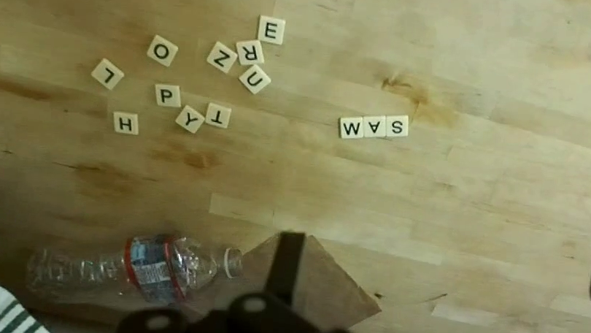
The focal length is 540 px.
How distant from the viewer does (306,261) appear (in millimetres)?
531

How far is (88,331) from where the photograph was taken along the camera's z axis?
0.610 meters

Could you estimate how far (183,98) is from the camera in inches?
17.79

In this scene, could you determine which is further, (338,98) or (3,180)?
(3,180)

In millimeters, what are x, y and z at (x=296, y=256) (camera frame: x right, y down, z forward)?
(0, 23, 138)

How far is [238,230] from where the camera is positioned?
521mm

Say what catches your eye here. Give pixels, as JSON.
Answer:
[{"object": "clear bottle", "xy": [149, 269]}]

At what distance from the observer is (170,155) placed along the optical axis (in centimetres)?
48.2

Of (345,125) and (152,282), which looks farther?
(152,282)

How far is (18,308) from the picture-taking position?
1.409ft

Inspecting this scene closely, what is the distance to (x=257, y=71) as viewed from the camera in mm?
429

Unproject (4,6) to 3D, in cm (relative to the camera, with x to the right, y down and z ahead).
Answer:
(-21.4, -11.7, 42.7)

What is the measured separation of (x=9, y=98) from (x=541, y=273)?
0.509 m

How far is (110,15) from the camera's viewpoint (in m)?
0.422

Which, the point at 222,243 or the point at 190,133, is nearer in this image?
the point at 190,133

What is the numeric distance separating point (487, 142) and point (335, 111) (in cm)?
13.2

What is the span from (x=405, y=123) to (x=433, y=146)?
0.034 meters

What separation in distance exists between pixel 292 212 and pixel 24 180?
24.3 cm
